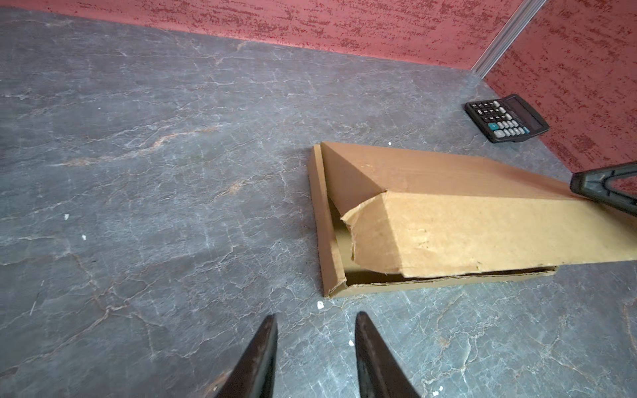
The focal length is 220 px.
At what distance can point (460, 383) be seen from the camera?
0.22 meters

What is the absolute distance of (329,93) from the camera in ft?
1.43

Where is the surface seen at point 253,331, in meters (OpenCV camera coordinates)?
(-0.057, 0.114, 0.205)

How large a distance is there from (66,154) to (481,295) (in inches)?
20.21

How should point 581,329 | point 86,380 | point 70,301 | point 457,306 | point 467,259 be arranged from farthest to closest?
point 581,329 > point 457,306 > point 70,301 > point 86,380 > point 467,259

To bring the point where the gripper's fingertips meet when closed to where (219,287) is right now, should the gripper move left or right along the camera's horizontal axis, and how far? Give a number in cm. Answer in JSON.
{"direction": "left", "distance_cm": 9.3}

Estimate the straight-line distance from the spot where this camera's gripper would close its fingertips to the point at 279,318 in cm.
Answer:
13.9

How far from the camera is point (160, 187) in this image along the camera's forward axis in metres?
0.26

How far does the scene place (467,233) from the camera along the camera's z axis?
14.2 cm

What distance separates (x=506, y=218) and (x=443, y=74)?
1.983ft

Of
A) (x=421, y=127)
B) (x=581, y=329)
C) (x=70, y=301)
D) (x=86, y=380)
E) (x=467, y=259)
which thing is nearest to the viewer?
(x=467, y=259)

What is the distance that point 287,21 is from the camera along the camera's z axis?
1.579 feet

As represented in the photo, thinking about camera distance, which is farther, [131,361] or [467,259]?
[131,361]

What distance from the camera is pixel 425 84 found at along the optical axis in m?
0.56

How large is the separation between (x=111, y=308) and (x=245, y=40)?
477mm

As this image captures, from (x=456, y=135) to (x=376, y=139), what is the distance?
0.20m

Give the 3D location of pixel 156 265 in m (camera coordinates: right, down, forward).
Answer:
(-0.152, 0.061, 0.213)

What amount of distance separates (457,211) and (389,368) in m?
0.12

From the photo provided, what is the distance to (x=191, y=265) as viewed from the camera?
221mm

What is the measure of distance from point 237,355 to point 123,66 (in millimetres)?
413

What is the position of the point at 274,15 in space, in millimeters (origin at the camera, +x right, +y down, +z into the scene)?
(-86, -356, 468)

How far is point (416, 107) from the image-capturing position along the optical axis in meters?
0.49

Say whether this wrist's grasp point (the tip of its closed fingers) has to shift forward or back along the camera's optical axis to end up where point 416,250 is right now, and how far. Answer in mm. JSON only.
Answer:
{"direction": "forward", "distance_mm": 33}

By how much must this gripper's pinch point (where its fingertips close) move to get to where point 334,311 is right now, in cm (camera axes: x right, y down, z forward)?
(2.0, 5.9, 13.7)

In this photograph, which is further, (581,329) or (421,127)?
(421,127)

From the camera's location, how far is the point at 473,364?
9.32 inches

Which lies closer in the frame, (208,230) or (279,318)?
(279,318)
